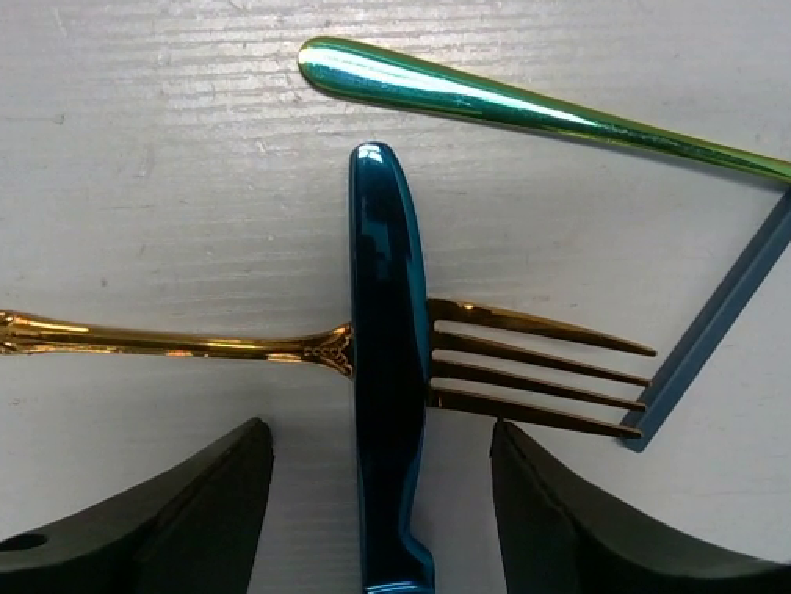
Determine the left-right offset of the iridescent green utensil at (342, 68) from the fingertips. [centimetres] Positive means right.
-0.8
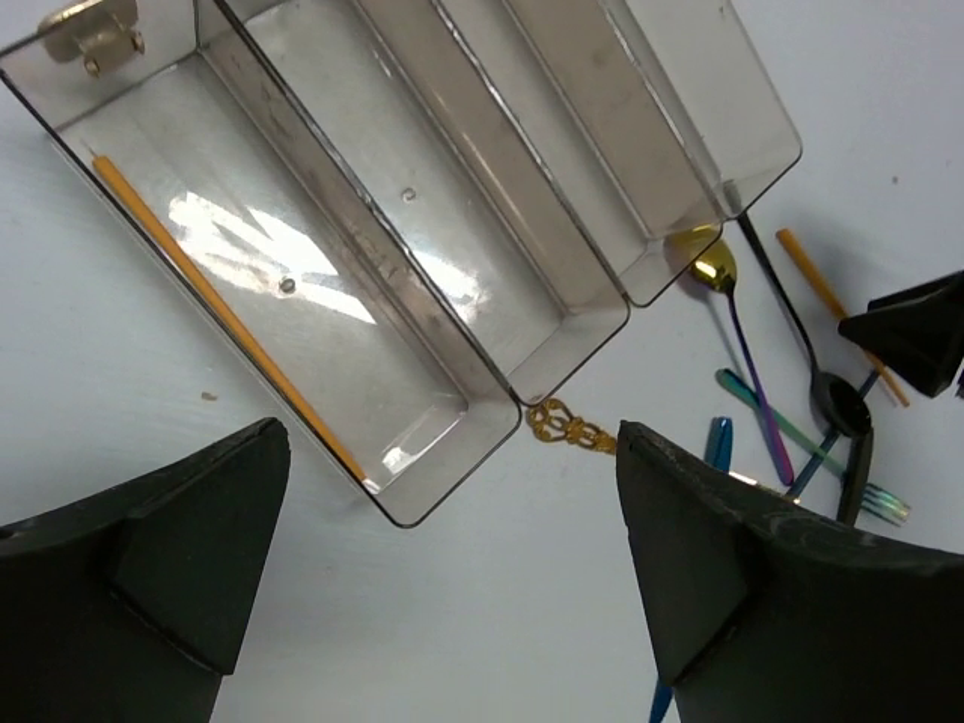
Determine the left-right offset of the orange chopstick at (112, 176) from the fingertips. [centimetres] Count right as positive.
-15.3
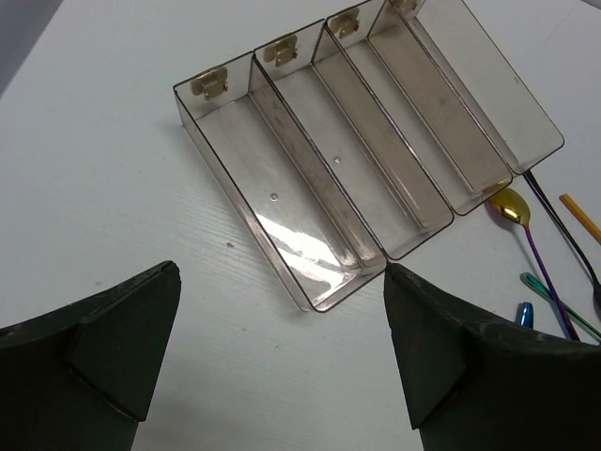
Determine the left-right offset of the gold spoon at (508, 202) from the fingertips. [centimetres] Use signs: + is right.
24.0
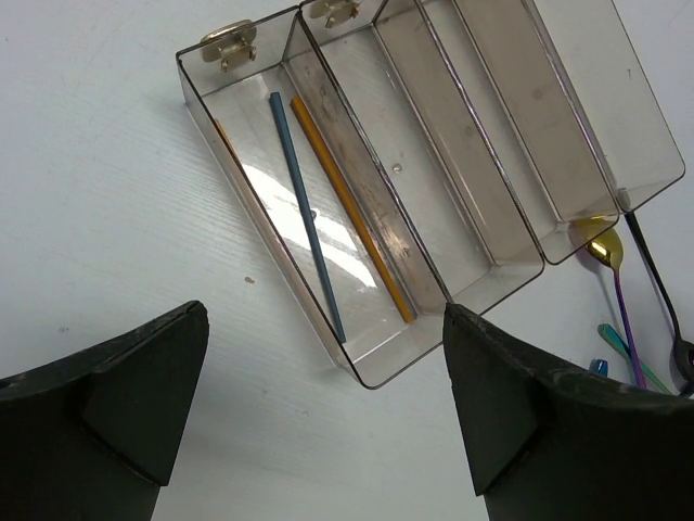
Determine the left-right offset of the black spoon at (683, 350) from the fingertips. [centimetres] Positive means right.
33.4
